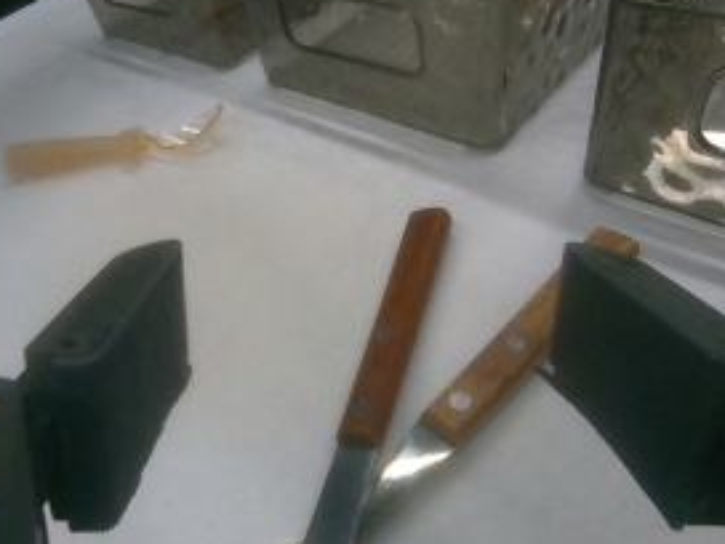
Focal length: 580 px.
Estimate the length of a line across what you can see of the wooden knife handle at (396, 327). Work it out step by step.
Physical size: about 1.4 cm
Edges: (376, 321), (416, 334)
Apparent size = sqrt((416 - 376)^2 + (334 - 321)^2) = 42 px
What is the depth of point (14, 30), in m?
0.483
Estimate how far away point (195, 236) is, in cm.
25.7
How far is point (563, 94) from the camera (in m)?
0.276
